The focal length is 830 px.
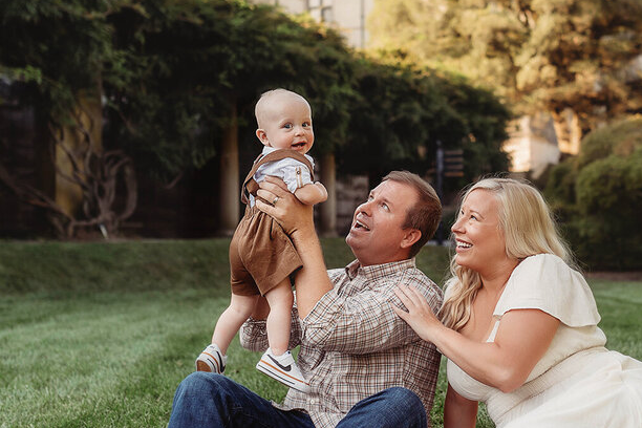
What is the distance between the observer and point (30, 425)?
3.79 m

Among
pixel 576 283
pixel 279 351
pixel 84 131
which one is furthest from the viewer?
pixel 84 131

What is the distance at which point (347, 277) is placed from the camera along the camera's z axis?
280 cm

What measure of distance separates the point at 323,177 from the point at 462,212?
1673cm

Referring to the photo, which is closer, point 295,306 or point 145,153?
point 295,306

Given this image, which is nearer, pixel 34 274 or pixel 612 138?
pixel 34 274

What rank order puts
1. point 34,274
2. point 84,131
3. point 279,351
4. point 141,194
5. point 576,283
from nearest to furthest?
point 576,283 → point 279,351 → point 34,274 → point 84,131 → point 141,194

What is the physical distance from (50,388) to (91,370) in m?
0.63

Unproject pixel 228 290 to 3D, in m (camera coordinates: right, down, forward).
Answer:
(-1.33, 1.11, 12.39)

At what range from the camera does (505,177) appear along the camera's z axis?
2625mm

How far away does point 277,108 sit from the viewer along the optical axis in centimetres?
299

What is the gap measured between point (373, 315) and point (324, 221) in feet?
56.4

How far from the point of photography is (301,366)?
2.85 m

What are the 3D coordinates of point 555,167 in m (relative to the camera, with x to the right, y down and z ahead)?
(5.55, -1.11, 19.06)

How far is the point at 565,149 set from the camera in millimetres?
26434

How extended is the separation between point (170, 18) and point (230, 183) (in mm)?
4223

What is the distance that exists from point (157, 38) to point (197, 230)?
502 cm

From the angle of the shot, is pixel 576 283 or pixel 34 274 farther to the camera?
pixel 34 274

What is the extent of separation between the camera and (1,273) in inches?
448

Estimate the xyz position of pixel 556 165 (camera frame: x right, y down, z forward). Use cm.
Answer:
(553, -115, 1891)

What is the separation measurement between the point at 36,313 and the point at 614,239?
1158 cm

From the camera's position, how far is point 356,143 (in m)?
18.4

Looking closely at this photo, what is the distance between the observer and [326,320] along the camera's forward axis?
2.44 m
